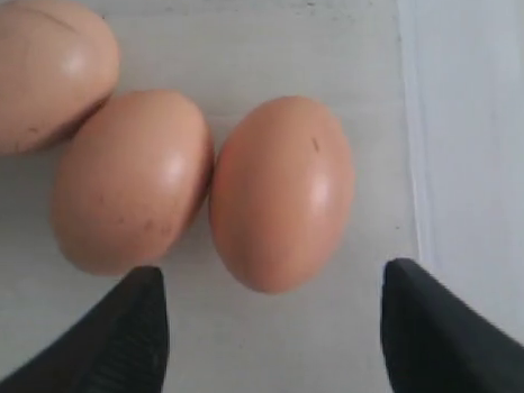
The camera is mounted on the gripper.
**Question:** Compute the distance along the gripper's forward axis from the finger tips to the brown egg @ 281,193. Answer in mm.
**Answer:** 34

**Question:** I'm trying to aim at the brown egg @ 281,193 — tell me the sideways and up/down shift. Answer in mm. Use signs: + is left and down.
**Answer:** (-3, -11)

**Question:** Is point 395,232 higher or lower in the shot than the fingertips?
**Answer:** higher

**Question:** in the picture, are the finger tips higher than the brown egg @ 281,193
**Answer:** no

